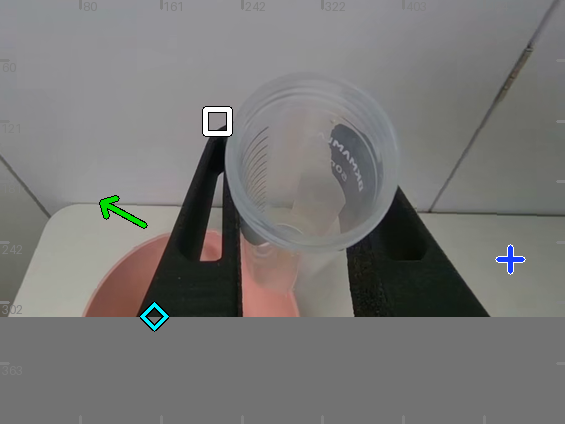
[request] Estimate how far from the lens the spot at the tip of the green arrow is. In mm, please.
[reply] 401
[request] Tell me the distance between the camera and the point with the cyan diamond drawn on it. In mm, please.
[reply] 68
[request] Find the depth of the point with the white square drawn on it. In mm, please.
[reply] 309
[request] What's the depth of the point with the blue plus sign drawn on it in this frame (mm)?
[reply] 386
